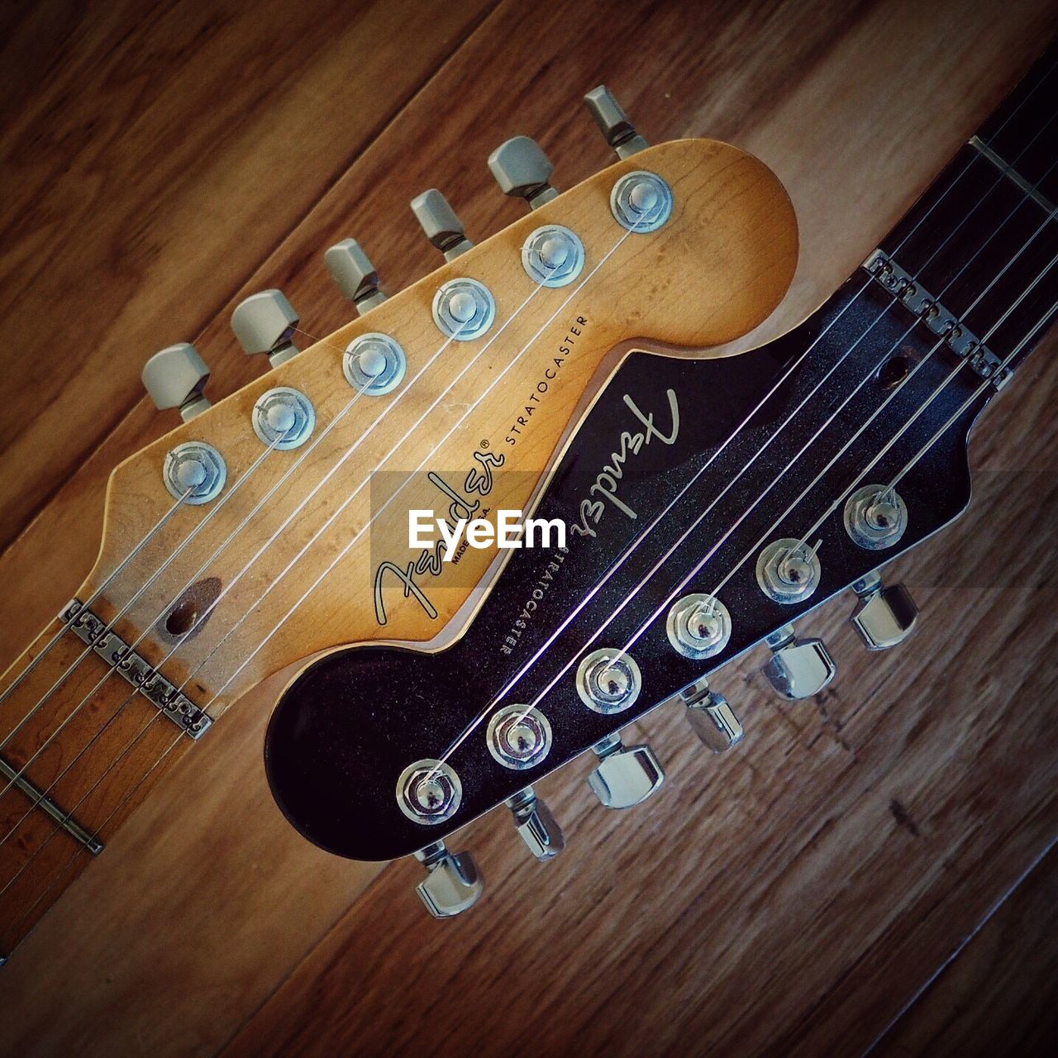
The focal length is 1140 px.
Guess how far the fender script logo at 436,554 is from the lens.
27.5 cm.

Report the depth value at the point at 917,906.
35.2 cm.

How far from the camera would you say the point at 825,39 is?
33.8 cm.

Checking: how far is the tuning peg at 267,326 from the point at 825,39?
19.0 cm.

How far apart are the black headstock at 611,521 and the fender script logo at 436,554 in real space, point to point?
4.3 cm.

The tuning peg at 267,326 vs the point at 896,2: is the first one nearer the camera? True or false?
True.

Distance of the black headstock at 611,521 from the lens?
27.1 cm.

